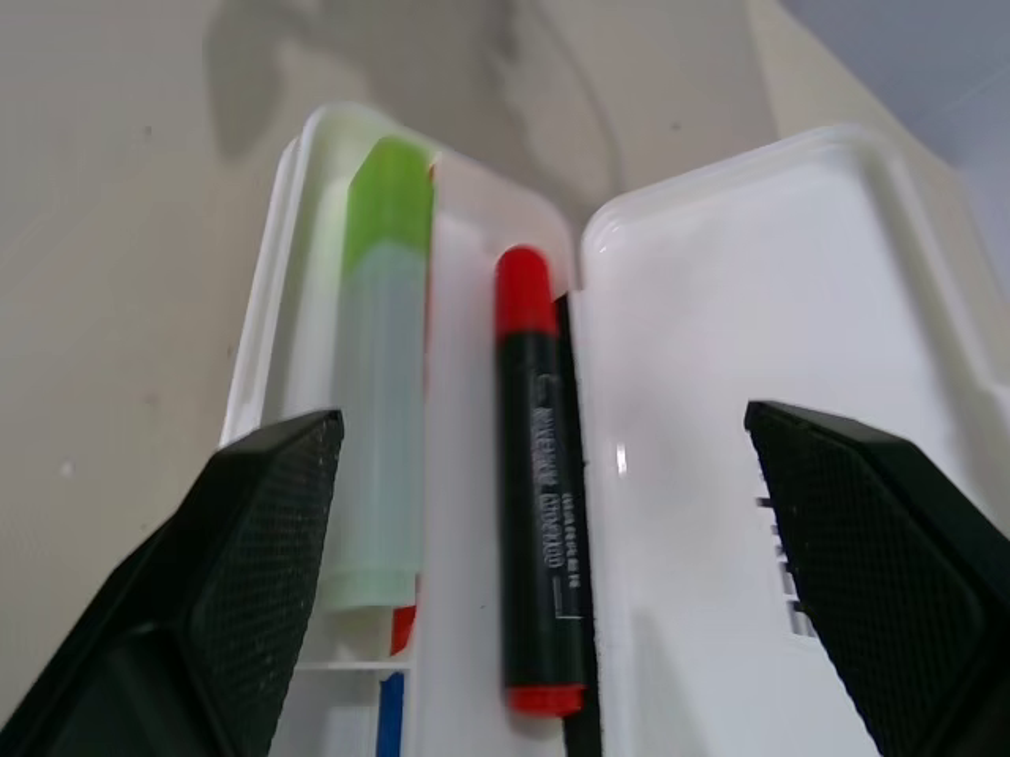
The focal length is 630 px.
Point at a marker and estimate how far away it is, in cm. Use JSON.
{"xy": [537, 554], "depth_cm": 14.0}
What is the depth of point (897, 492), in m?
0.066
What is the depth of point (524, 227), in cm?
20.7
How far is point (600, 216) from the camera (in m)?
0.198
